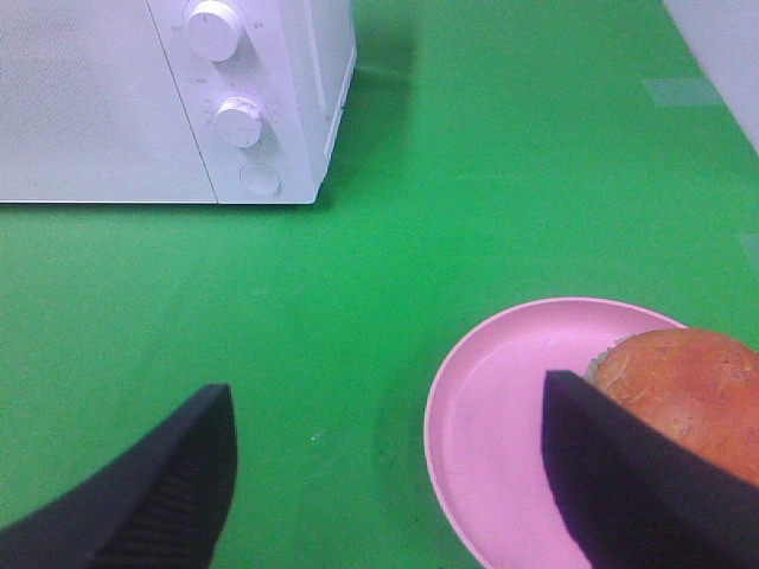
<question>To get the tool pointing straight at the round pink plate located at (505, 426), which way do I go and by how much, in mm?</question>
<answer>right 86 mm, down 166 mm</answer>
<question>Where does the burger located at (688, 385) sit, left or right, with respect to the gripper?</question>
<answer>right</answer>
<question>In the approach direction, what's the distance between the fingertips and the round pink plate located at (505, 426), in mm?</question>
<answer>222 mm</answer>
